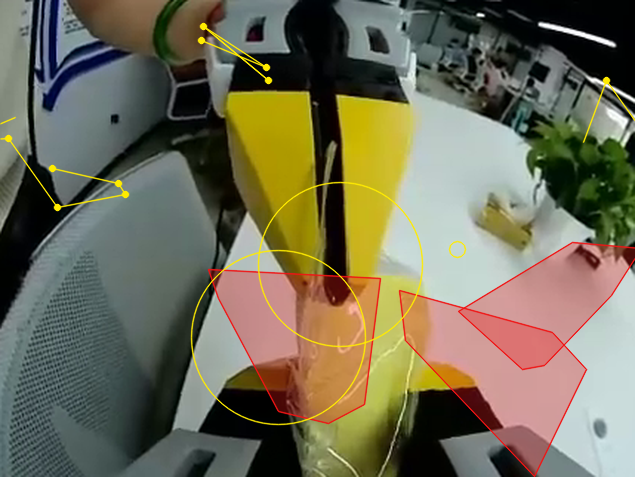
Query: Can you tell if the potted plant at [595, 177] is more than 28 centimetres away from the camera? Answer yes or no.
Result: yes
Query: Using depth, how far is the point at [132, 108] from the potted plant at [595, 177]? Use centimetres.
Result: 231.5 centimetres
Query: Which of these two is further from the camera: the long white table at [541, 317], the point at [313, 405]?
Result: the long white table at [541, 317]
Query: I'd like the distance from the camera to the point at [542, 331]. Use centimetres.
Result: 41.7 centimetres
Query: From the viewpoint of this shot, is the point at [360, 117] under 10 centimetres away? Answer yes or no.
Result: yes
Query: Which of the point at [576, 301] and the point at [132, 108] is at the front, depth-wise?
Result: the point at [576, 301]
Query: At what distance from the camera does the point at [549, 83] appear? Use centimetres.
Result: 373.6 centimetres
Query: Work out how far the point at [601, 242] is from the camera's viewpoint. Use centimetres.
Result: 44.1 centimetres
